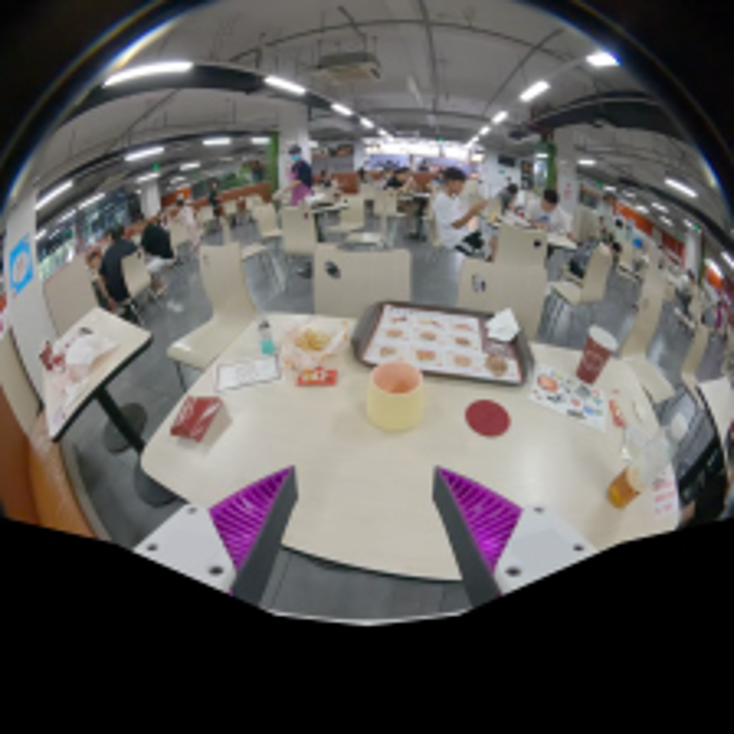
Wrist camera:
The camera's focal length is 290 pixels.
[INFO] the cup at (385, 398) width (real): 3.3 in
